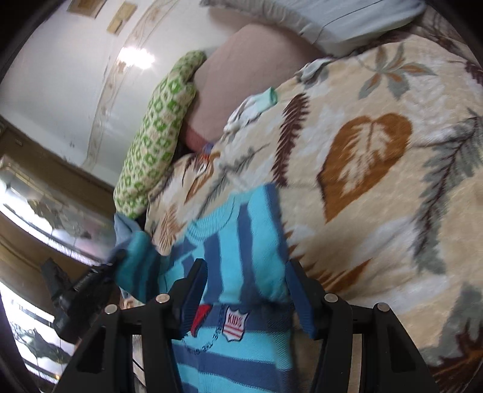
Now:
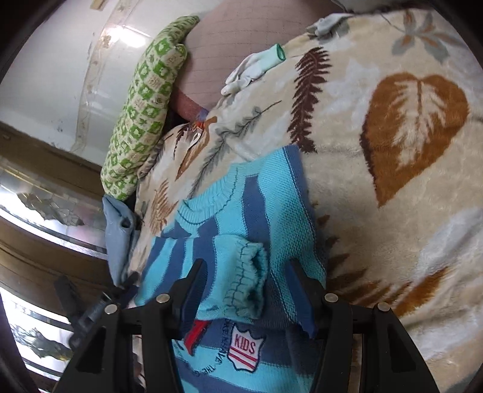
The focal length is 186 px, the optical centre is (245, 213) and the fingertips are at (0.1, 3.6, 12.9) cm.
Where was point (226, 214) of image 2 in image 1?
[226, 230]
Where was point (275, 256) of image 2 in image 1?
[255, 255]
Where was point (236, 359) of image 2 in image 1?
[228, 333]
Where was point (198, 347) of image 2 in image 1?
[200, 329]
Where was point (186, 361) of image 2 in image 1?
[189, 346]
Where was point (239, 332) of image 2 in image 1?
[231, 312]
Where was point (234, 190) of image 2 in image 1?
[231, 213]
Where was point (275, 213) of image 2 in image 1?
[258, 229]
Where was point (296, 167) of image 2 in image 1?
[272, 198]
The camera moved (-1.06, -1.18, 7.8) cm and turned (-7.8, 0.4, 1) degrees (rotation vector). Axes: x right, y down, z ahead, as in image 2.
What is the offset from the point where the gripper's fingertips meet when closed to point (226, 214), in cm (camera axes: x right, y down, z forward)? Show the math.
In image 1: (226, 230)
Lens distortion: small
Corrected for the turn = (226, 230) rotated by (7.8, -0.4, -1) degrees = (225, 205)
Disparity in y = 205 - 214 = -9 px, too small to triangulate
Depth by eye: about 20.9 cm
Right of the camera = (x - centre x) * depth / focal length = (226 - 245) * 20.9 / 186 = -2.1 cm
Down from the camera = (y - centre y) * depth / focal length = (214 - 213) * 20.9 / 186 = 0.1 cm
Offset = (right, down, depth) - fingertips = (-2.1, 0.1, 20.9) - (0.1, 3.6, 12.9) = (-2.2, -3.5, 8.0) cm
Between the fingers? no
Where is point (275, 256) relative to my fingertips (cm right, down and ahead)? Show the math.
In image 1: (255, 255)
Lens distortion: small
Corrected for the turn = (255, 255) rotated by (7.8, -0.4, -1) degrees = (254, 229)
Disparity in y = 229 - 256 = -27 px
Pixels from centre = 229 - 213 = 16 px
Depth = (focal length * move down - pixels from centre * move ahead) / disparity = (186 * (-1.18) - 16 * 7.8) / (-27) = (-219.48 - 124.8) / (-27) = -344.28 / (-27) = 12.8 cm
Right of the camera: about 2.1 cm
Down from the camera: about 3.1 cm
Offset = (right, down, depth) - fingertips = (2.1, 3.1, 12.8) - (0.1, 3.6, 12.9) = (2.0, -0.5, -0.1) cm
Between the fingers? maybe
